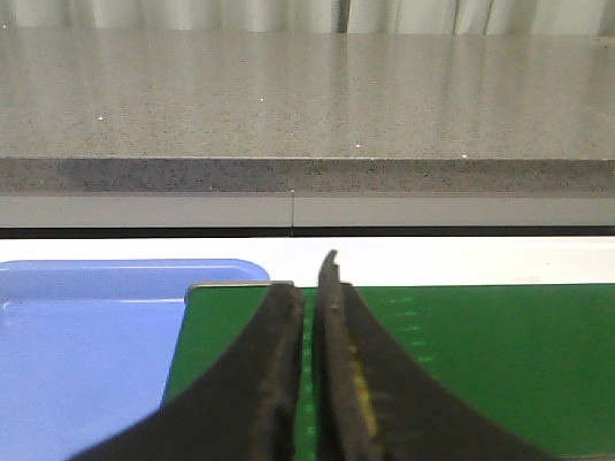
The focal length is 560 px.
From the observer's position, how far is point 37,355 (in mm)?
457

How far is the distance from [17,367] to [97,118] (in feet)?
1.016

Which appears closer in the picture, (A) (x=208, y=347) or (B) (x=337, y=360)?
(B) (x=337, y=360)

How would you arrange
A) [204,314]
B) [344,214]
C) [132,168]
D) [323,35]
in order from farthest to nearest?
[323,35]
[344,214]
[132,168]
[204,314]

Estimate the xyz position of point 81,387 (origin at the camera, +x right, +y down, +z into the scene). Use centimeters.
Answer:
(-16.6, 11.5, 42.9)

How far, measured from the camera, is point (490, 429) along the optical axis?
6.3 centimetres

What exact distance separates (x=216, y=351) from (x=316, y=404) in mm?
271

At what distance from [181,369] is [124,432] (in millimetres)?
306

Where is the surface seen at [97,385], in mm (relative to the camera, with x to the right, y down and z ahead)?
(-155, 114, 430)

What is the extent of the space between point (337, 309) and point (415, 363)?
0.020 metres

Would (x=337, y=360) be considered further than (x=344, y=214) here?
No

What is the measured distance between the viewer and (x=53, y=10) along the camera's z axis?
106.8 centimetres

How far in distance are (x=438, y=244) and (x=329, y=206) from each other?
0.126 metres

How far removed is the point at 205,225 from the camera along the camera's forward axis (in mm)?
609

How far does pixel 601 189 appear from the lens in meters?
0.592

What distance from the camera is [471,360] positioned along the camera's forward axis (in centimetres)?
36.3

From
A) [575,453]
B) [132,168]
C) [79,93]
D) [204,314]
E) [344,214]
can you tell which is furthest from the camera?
[79,93]

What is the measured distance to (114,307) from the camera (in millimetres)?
509

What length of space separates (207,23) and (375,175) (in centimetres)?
65.8

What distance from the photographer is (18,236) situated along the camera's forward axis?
1.980ft

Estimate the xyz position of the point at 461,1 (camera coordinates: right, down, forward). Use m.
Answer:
(0.296, -0.440, 1.058)

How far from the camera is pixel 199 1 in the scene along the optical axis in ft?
3.419

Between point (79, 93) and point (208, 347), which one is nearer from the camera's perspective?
point (208, 347)
